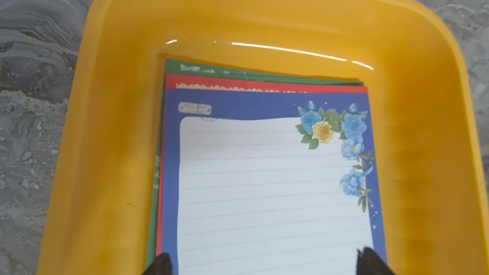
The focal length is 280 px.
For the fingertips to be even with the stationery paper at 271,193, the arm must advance 96mm.
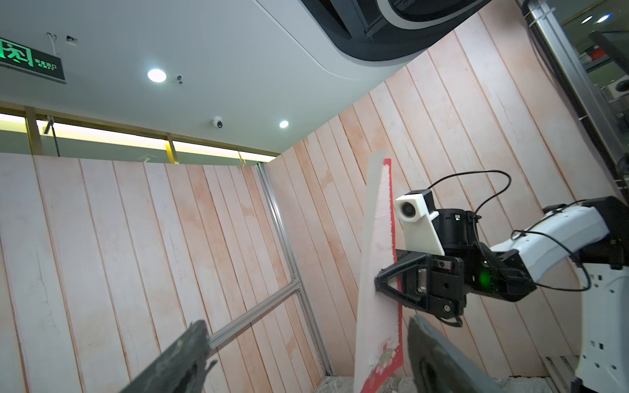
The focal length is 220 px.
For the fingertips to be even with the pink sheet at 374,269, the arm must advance 120mm.
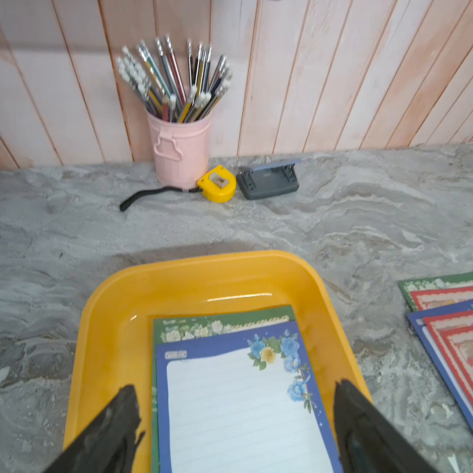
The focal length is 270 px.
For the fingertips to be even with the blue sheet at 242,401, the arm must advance 114mm.
